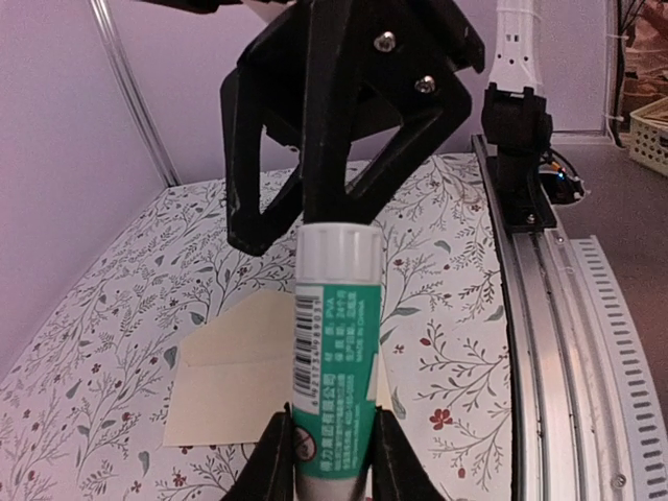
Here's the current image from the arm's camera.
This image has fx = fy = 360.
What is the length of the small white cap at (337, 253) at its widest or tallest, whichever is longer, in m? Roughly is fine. roughly 0.02m
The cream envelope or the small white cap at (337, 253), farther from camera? the cream envelope
